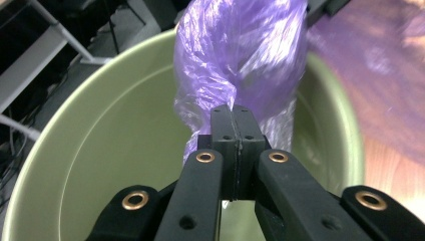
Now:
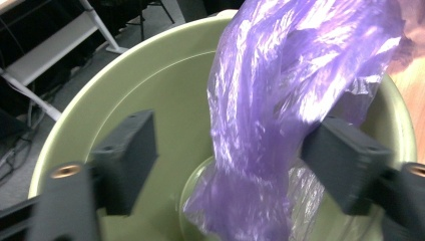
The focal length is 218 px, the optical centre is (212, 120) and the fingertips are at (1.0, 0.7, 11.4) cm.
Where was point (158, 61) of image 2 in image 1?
[123, 84]
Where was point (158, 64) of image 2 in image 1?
[123, 86]
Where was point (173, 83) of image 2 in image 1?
[142, 102]
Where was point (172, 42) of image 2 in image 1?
[132, 63]
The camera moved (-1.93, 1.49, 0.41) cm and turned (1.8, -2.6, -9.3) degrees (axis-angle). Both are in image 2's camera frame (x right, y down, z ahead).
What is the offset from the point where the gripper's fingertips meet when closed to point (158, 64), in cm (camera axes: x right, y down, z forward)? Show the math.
In image 1: (123, 86)
Lens distortion: small, but there's too little parallax to triangulate reliably
Depth by eye ≈ 21.2 cm
Right of the camera = (x - centre x) * depth / focal length = (158 - 212) * 21.2 / 218 = -5.3 cm
Down from the camera = (y - centre y) * depth / focal length = (64 - 120) * 21.2 / 218 = -5.4 cm
From the fingertips = (right, down, depth) - fingertips = (-5.3, -5.4, 21.2) - (1.0, 0.7, 11.4) = (-6.3, -6.1, 9.8) cm
Is that point where the fingertips would close? no
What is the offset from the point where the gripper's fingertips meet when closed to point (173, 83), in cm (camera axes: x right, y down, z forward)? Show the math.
In image 1: (142, 102)
Lens distortion: small
Without the rotation = (142, 102) rotated by (-1.8, 2.6, 9.3) degrees = (156, 99)
Parallax in x = 156 - 173 = -17 px
Pixels from centre = 156 - 212 = -56 px
Depth = (focal length * move right - pixels from centre * move ahead) / parallax = (218 * (-1.93) - (-56) * 0.41) / (-17) = (-420.74 - (-22.96)) / (-17) = -397.78 / (-17) = 23.4 cm
Right of the camera = (x - centre x) * depth / focal length = (173 - 212) * 23.4 / 218 = -4.2 cm
Down from the camera = (y - centre y) * depth / focal length = (83 - 120) * 23.4 / 218 = -4.0 cm
From the fingertips = (right, down, depth) - fingertips = (-4.2, -4.0, 23.4) - (1.0, 0.7, 11.4) = (-5.2, -4.7, 12.0) cm
Is that point where the fingertips would close? no
